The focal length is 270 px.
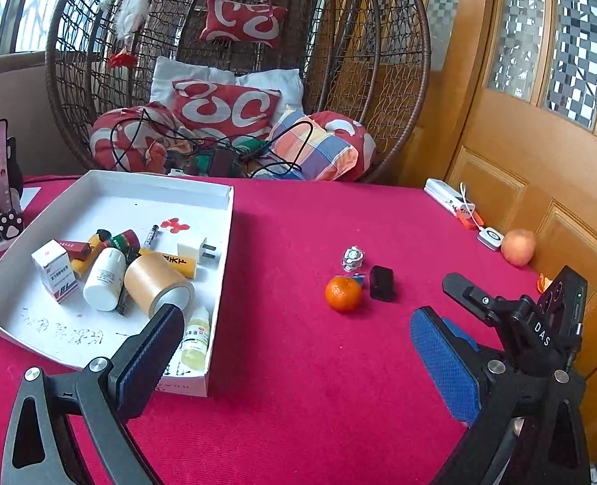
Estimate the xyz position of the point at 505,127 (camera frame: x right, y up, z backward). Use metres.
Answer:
(0.547, 0.297, -0.519)

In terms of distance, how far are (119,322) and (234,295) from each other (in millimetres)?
126

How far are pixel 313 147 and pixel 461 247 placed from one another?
41.9 cm

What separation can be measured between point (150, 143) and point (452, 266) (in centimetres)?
63.8

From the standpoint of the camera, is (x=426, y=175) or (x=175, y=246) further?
(x=426, y=175)

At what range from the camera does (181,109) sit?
736mm

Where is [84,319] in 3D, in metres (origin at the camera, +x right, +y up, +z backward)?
(-0.205, -0.076, -0.195)

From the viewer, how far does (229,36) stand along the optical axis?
78.5 centimetres

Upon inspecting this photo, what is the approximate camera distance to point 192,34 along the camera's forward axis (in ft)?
2.52

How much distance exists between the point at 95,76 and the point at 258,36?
60.6cm

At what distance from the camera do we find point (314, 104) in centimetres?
95.1

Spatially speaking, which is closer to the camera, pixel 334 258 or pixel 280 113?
pixel 334 258

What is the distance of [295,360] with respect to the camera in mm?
236

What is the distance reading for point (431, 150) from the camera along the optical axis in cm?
73.3

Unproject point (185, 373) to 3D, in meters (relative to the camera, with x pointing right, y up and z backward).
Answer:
(-0.093, -0.110, -0.196)

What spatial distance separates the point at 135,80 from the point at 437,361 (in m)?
1.01

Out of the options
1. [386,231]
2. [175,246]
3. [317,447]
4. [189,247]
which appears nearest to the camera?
[317,447]

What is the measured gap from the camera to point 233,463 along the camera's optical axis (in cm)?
14.6

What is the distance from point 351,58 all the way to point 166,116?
27.07 inches

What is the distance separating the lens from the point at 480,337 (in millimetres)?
291

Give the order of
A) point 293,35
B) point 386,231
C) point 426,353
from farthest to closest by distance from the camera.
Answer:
point 293,35, point 386,231, point 426,353

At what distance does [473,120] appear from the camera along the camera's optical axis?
611mm
